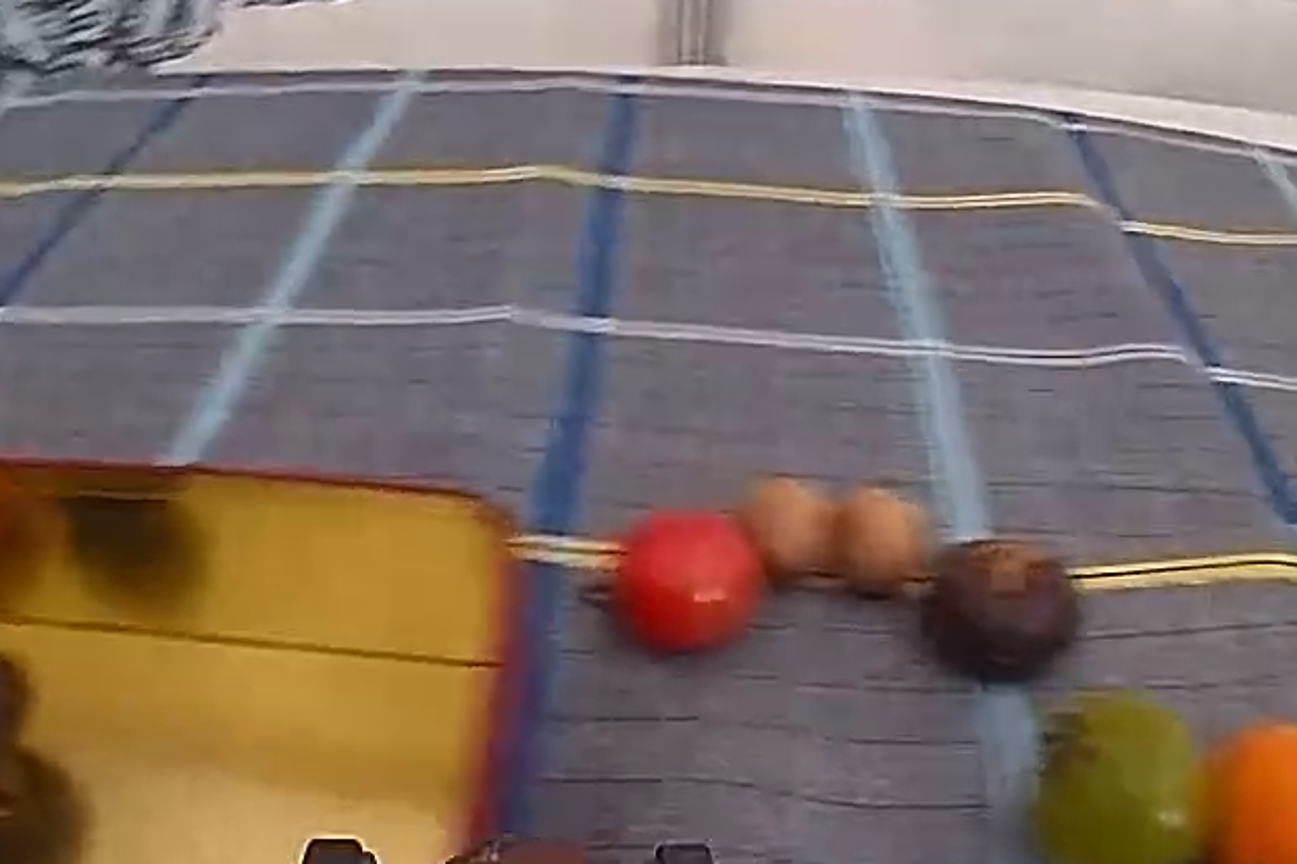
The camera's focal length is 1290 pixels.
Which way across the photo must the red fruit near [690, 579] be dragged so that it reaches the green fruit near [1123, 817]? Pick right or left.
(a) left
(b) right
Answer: (b)
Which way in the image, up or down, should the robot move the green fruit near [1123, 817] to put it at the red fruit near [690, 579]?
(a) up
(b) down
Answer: (a)
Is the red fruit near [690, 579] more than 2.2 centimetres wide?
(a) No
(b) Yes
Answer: (b)
